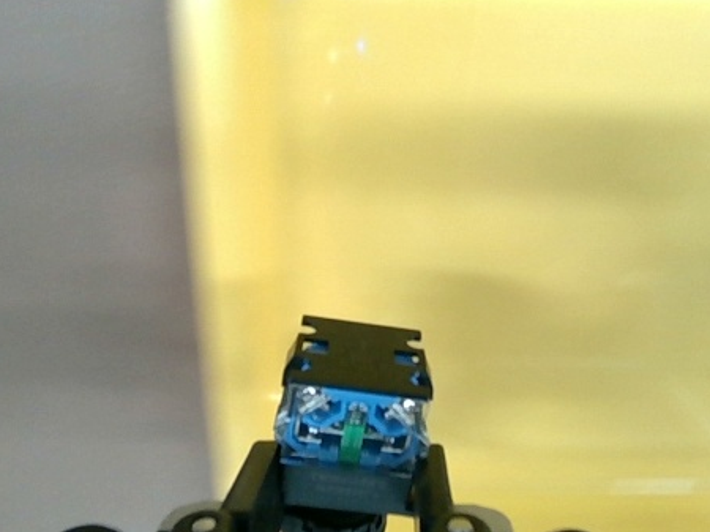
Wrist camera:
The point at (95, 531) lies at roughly 11.7 centimeters from the camera.
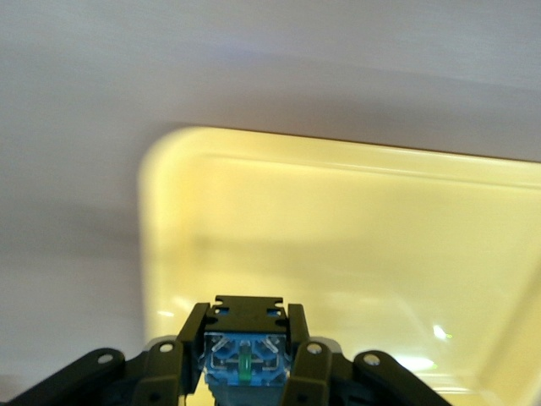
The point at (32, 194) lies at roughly 21.1 centimeters from the camera.
